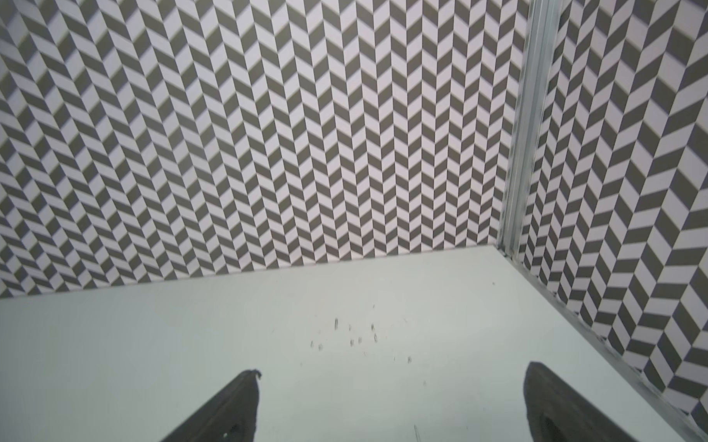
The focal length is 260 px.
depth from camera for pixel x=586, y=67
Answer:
Measured from the camera, pixel x=586, y=67 is 32.4 cm away.
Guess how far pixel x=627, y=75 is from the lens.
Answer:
The depth of pixel x=627, y=75 is 27.3 cm.
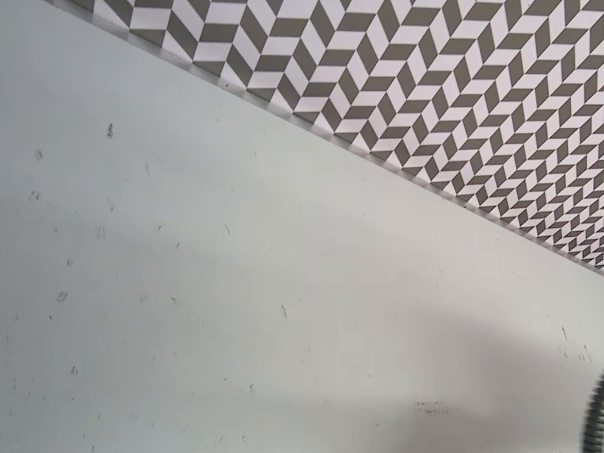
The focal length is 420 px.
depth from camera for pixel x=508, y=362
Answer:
Measured from the camera, pixel x=508, y=362 is 43.6 cm away.
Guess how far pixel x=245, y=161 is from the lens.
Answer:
The depth of pixel x=245, y=161 is 43.6 cm.
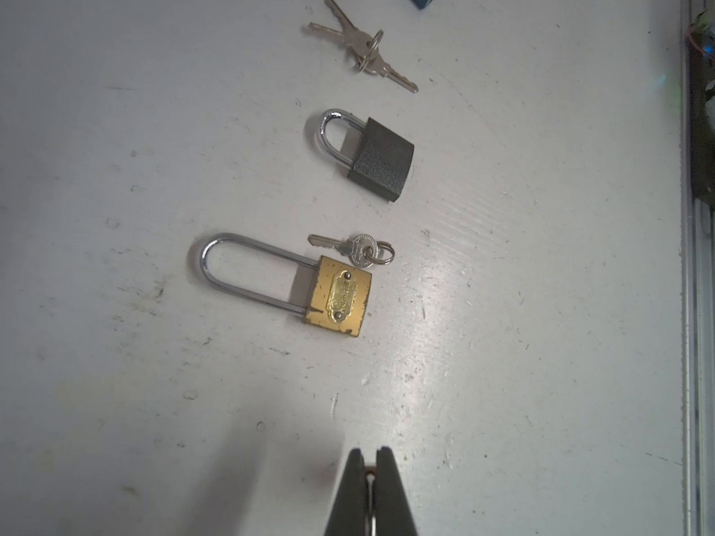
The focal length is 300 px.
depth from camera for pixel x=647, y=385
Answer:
Measured from the camera, pixel x=647, y=385 is 20.8 cm away.
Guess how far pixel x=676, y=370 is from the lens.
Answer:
The depth of pixel x=676, y=370 is 22.3 cm.
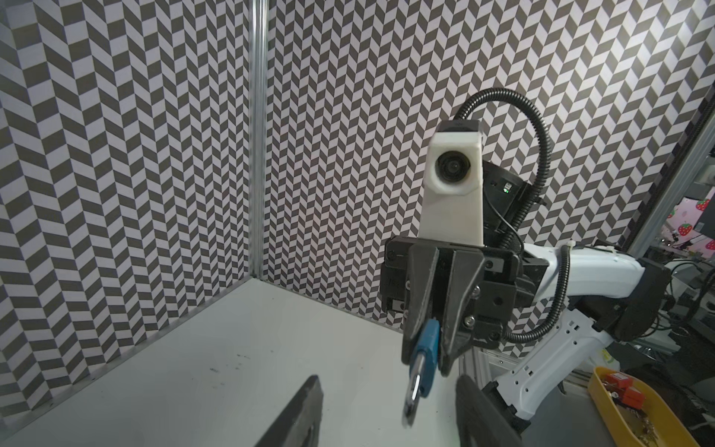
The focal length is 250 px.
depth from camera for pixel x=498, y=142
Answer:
Measured from the camera, pixel x=498, y=142 is 60.7 cm away.
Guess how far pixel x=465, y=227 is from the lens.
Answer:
The depth of pixel x=465, y=227 is 18.5 cm.
